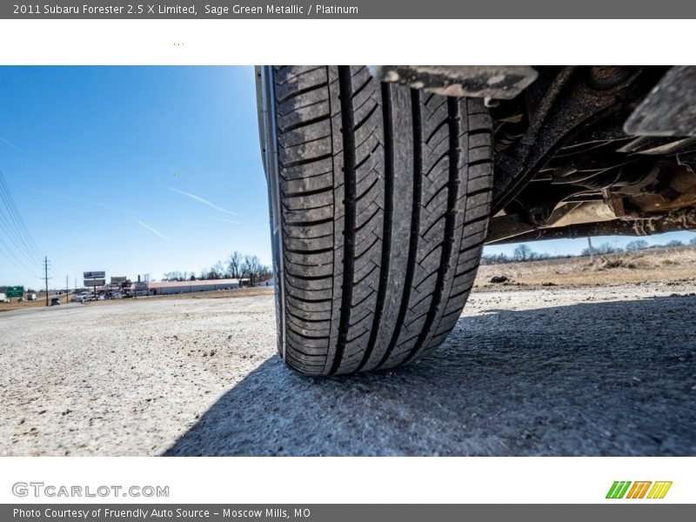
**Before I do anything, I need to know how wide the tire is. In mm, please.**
208

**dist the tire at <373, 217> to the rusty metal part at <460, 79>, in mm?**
151

